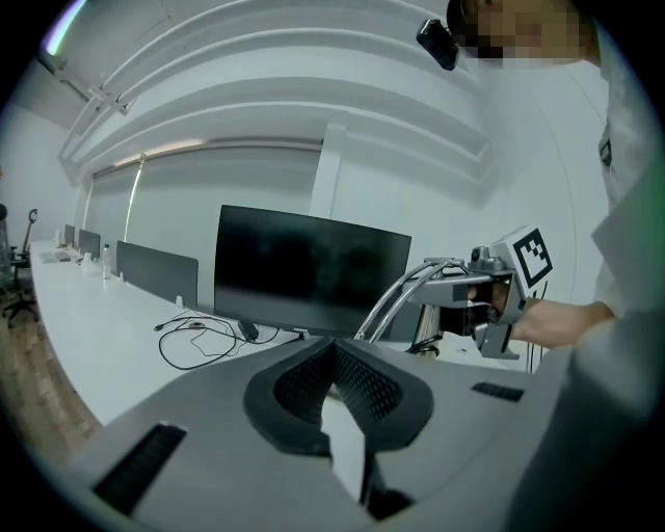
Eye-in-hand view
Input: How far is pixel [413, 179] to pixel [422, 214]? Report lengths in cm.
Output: 19.2 centimeters
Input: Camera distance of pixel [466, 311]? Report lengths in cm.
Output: 17.5 centimeters
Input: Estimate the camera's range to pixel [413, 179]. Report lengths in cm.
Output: 69.9 centimeters
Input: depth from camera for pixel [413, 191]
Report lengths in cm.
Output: 70.3 centimeters
